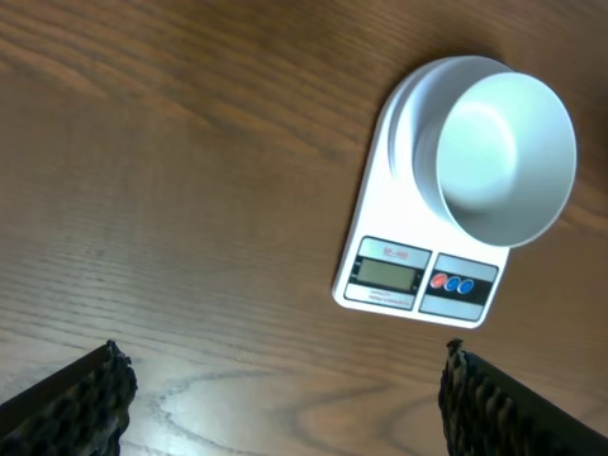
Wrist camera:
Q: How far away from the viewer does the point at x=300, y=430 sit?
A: Approximately 0.353 meters
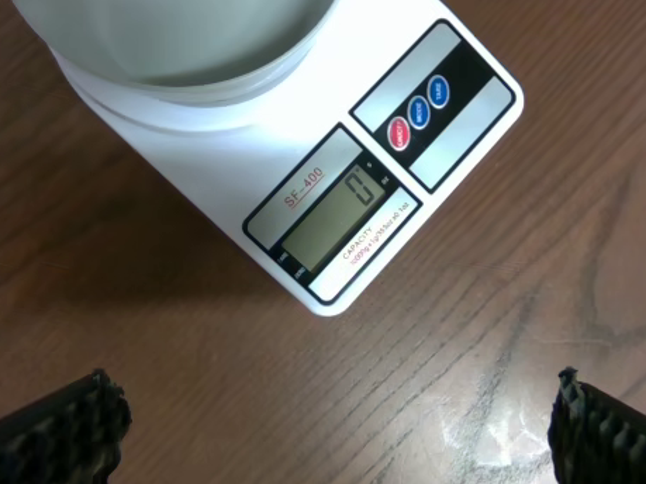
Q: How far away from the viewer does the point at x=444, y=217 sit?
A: Approximately 0.232 meters
